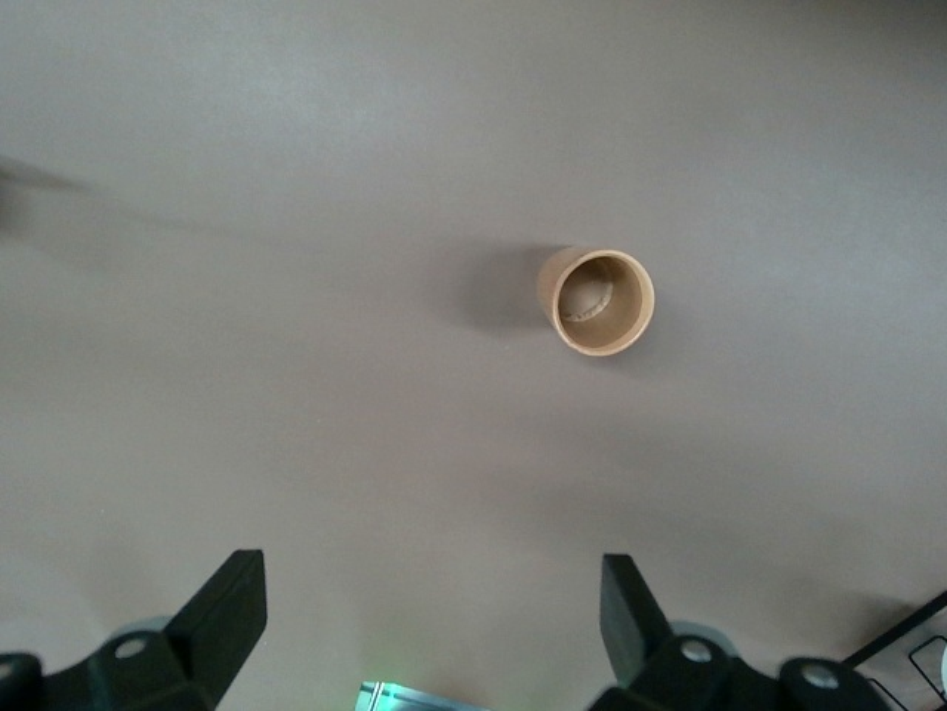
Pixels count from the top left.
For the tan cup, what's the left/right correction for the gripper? right 13.3 cm
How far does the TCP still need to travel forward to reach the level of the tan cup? roughly 41.5 cm
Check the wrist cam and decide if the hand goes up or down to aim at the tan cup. up
